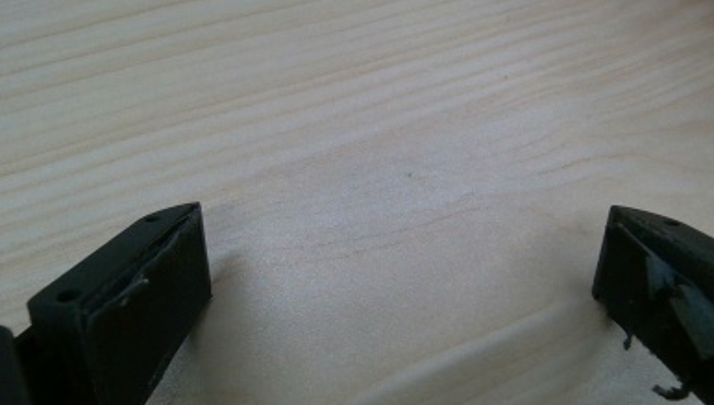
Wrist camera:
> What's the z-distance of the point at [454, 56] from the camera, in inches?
The camera sees the point at [454, 56] at a depth of 5.4 in.
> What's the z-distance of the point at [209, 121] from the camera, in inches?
The camera sees the point at [209, 121] at a depth of 5.0 in.
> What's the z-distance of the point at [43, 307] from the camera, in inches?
The camera sees the point at [43, 307] at a depth of 2.2 in.
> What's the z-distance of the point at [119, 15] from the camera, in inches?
The camera sees the point at [119, 15] at a depth of 5.8 in.
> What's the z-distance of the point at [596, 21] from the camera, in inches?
The camera sees the point at [596, 21] at a depth of 5.7 in.
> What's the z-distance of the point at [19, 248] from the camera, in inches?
The camera sees the point at [19, 248] at a depth of 4.4 in.
